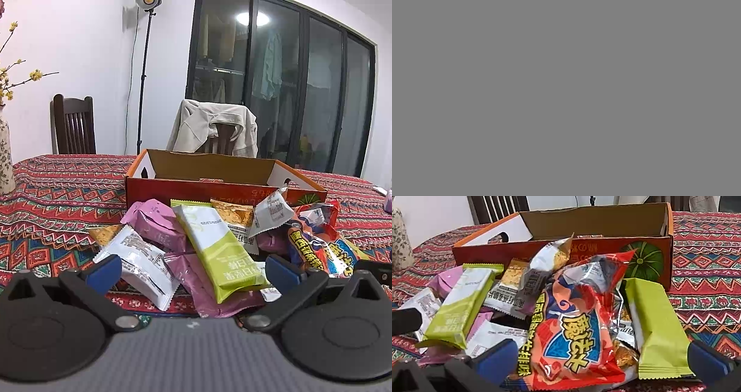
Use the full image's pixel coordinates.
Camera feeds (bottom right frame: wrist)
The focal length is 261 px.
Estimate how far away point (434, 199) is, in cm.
74.5
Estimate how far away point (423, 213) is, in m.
0.70
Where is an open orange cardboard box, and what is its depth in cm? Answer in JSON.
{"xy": [596, 225], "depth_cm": 52.5}
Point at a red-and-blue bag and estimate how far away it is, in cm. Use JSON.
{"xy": [578, 332], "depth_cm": 19.5}
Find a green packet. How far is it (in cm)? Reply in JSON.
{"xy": [655, 328], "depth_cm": 20.3}
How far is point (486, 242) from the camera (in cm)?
43.4
